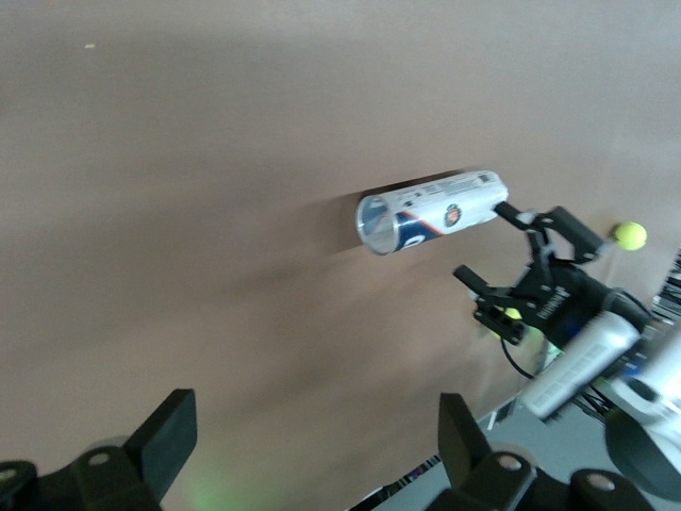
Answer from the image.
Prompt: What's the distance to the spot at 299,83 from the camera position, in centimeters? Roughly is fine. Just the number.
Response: 41

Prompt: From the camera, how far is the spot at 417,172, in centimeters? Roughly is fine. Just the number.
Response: 55

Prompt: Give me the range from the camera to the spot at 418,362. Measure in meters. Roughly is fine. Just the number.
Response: 0.75

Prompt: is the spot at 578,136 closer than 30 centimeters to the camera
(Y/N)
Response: N

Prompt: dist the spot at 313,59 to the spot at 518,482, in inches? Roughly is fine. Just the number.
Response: 16

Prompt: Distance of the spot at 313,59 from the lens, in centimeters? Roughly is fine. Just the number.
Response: 41

